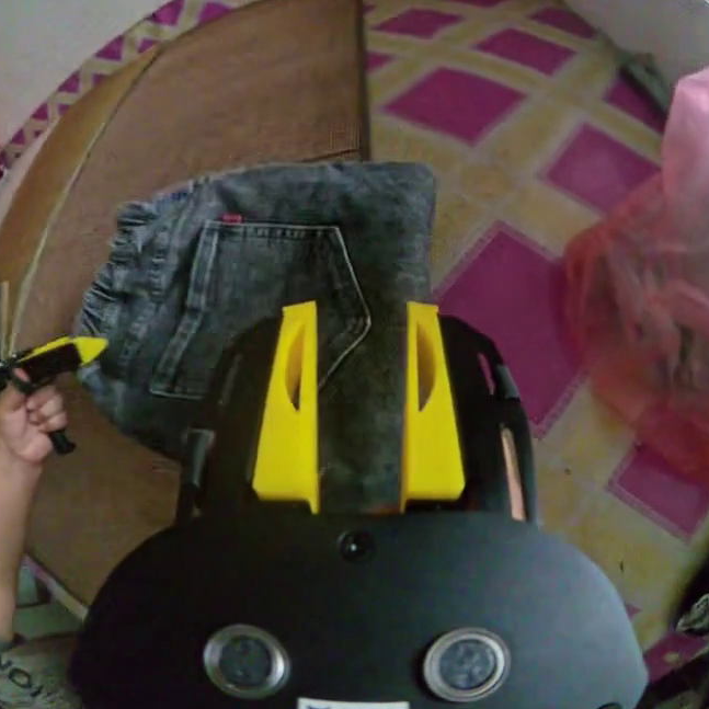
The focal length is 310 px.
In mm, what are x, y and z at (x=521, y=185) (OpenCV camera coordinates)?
(176, -171, 262)

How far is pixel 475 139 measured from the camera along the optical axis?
0.941ft

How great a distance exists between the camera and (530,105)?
11.00 inches

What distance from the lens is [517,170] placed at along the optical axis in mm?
267

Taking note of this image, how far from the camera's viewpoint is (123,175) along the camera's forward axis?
0.444 metres

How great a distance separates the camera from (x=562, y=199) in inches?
9.81

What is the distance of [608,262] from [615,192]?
104 millimetres

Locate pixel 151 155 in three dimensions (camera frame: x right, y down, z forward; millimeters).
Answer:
(-397, -362, 434)

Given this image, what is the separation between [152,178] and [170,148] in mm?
72

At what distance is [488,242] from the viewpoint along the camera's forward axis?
259 mm

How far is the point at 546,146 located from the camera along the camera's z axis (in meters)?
0.264

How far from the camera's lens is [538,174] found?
260 mm

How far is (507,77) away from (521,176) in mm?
211

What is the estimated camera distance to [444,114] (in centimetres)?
29.9

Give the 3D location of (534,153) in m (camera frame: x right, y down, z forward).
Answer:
(0.208, -0.221, 0.266)
